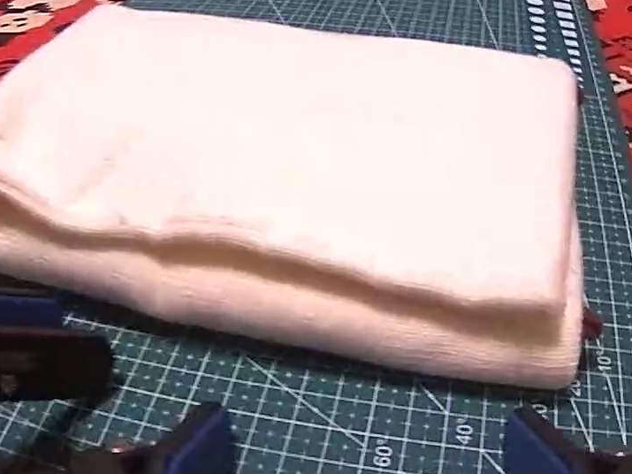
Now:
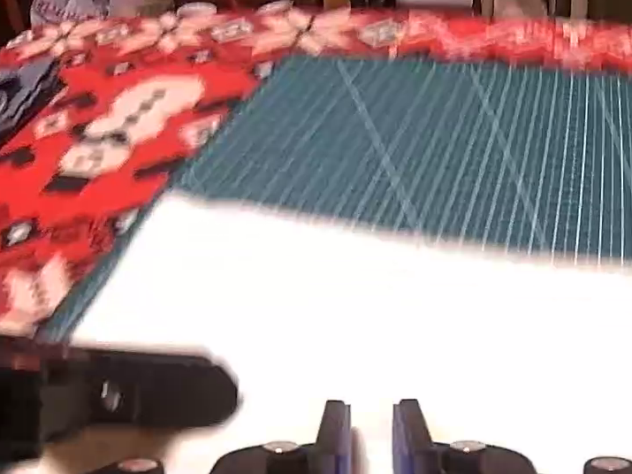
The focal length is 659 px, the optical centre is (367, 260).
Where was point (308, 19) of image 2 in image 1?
out of view
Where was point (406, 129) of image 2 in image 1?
out of view
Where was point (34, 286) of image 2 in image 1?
out of view
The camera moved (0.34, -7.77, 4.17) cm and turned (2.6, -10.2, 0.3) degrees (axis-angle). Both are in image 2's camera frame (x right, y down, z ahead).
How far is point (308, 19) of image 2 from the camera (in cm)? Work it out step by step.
Match in image 1: out of view, so can't triangulate
Estimated depth ≈ 51.5 cm
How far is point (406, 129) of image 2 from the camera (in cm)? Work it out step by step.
Match in image 1: out of view, so can't triangulate
Estimated depth ≈ 35.9 cm
